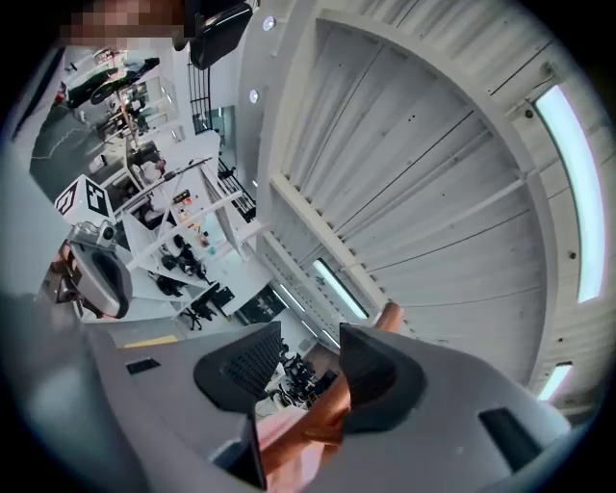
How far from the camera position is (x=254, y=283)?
4.979 metres

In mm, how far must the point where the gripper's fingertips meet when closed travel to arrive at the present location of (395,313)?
157

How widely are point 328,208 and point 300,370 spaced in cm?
696.5

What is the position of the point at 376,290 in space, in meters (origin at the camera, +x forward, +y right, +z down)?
(1.905, 0.975, 0.581)

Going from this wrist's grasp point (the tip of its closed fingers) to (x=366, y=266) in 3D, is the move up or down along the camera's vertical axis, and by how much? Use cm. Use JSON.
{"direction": "down", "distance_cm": 17.6}

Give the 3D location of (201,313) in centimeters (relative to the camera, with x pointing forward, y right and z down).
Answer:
(274.3, -244.9, 147.5)

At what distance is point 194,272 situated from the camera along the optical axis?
200.6 centimetres

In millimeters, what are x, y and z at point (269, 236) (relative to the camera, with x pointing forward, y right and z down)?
(3698, -1018, -339)

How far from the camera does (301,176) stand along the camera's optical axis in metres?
1.825

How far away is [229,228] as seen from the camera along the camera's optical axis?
161.3cm

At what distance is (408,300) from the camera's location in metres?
1.644

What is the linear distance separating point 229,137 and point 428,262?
10053mm

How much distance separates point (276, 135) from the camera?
135.2 centimetres

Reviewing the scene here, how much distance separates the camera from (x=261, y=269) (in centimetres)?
511.0

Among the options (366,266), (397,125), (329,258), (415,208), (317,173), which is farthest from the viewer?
(329,258)

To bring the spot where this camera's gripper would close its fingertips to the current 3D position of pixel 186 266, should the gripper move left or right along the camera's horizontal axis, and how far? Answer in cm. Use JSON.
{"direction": "left", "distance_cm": 160.2}

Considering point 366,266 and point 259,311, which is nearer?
point 366,266

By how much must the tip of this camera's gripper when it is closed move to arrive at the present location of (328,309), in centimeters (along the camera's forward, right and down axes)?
(356.0, 55.4, 154.5)

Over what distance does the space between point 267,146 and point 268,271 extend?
4.255 meters

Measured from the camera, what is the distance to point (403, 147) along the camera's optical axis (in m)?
0.838

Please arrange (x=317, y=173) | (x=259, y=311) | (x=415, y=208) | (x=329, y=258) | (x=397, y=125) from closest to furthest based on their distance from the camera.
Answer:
(x=397, y=125), (x=415, y=208), (x=317, y=173), (x=329, y=258), (x=259, y=311)

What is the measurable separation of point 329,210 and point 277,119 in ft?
3.924

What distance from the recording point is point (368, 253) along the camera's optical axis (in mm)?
1757

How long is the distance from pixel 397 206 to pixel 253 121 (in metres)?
7.290

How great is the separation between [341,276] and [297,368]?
5.953 metres

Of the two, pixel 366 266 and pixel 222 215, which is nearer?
pixel 222 215

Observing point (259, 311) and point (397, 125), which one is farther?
point (259, 311)
